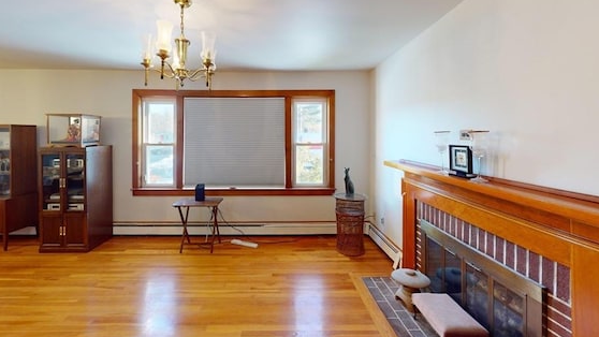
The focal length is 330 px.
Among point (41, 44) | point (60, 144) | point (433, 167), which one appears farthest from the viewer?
point (60, 144)

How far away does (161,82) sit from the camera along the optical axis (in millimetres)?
4693

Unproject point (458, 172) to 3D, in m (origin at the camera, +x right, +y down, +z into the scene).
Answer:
(1.08, 0.02, 2.29)

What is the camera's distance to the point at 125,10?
252cm

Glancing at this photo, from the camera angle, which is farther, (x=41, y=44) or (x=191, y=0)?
(x=41, y=44)

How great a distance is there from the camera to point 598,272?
134cm

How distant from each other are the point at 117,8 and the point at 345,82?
316 cm

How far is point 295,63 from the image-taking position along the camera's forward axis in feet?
14.1

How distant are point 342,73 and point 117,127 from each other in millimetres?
3394

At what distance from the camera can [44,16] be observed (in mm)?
2644

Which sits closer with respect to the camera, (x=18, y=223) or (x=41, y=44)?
(x=41, y=44)

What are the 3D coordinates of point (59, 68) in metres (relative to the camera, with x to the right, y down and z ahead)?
(-3.37, -1.41, 4.43)

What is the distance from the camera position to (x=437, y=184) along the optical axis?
2584 mm

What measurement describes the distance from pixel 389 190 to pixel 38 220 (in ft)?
16.0

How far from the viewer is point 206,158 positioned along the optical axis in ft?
15.8

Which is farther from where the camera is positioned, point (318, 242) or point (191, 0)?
point (318, 242)

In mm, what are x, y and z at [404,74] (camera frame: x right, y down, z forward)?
(1130, -1022, 3621)

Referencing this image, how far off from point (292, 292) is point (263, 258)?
96 centimetres

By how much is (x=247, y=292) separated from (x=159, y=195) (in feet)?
7.92

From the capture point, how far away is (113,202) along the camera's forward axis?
4.74 meters

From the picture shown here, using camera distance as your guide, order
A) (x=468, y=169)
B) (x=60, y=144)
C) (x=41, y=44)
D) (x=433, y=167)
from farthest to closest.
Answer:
(x=60, y=144)
(x=41, y=44)
(x=433, y=167)
(x=468, y=169)

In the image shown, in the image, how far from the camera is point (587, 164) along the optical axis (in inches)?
59.0

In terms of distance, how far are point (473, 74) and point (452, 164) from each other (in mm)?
644
